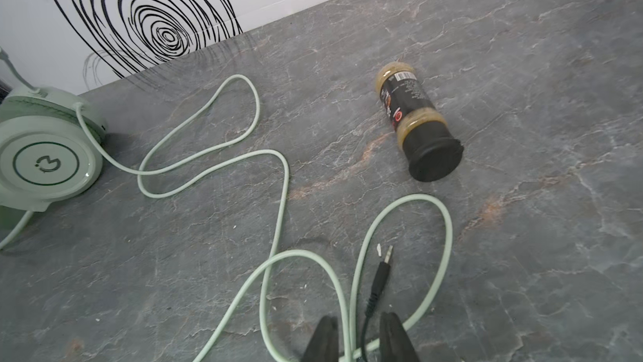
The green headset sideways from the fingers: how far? To line the gripper up with the green headset, it needs to move 36.9 centimetres left.
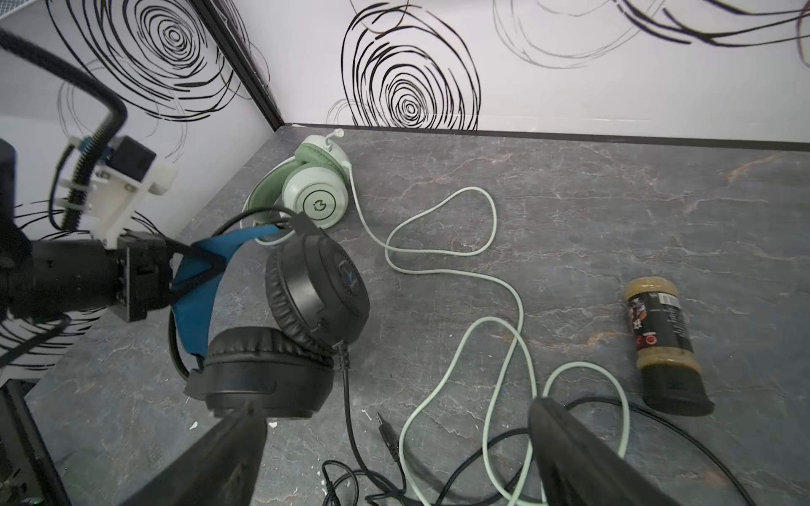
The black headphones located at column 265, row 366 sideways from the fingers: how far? To line the gripper up with the black headphones located at column 265, row 366, it needs to move 8.8 centimetres left.
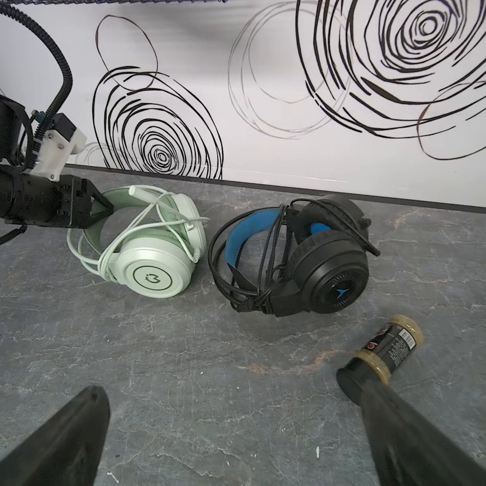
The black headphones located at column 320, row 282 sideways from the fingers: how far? To line the gripper up with the black headphones, it needs to move 10.0 centimetres right.
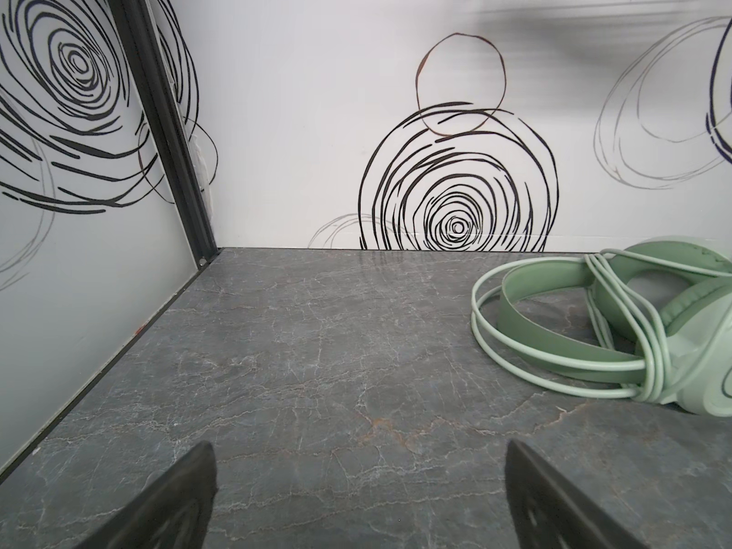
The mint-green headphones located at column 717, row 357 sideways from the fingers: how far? To line the gripper up with the mint-green headphones, it needs to move 24.3 centimetres right.
